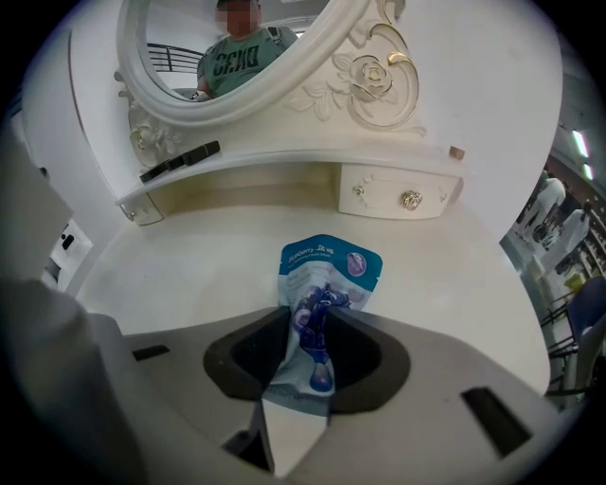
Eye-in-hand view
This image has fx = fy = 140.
For the knob at <412, 198> versus point <219, 183>, the deeper object is point <219, 183>.
Taking depth into account, the knob at <412, 198> and point <342, 139> are fifteen centimetres apart.
Judging by eye, point <368, 152> is fourteen centimetres from the camera.
Between point <203, 139> and point <239, 116>, the one that comes first in depth is point <239, 116>.
The extra depth of point <342, 139> over point <215, 261> is five centimetres.
Point <352, 122> is at a depth of nineteen centimetres.
